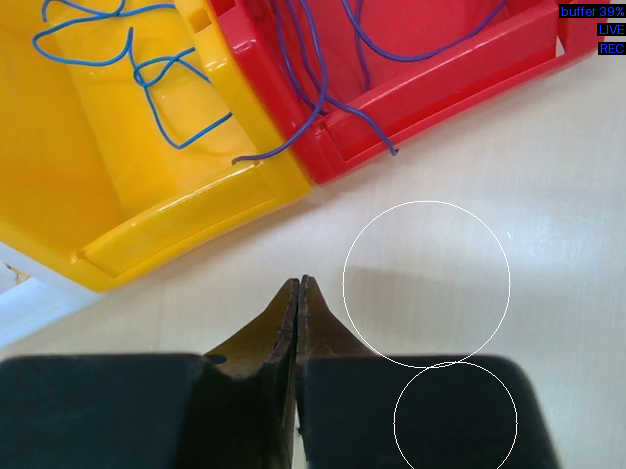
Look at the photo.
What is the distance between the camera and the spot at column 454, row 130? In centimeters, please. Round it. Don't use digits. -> Eighteen centimetres
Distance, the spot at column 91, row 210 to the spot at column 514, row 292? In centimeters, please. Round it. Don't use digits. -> Twenty-one centimetres
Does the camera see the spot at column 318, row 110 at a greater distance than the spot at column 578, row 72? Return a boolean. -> False
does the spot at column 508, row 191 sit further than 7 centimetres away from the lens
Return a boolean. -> True
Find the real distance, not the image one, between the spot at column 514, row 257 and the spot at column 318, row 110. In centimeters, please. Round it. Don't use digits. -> Eleven centimetres
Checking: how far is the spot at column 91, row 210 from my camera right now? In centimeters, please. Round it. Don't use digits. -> Twenty centimetres
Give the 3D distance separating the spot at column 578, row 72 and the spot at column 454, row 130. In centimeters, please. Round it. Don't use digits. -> Six centimetres
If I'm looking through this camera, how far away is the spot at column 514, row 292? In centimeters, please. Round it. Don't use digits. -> Eighteen centimetres
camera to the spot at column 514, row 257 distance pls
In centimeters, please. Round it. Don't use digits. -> Eighteen centimetres
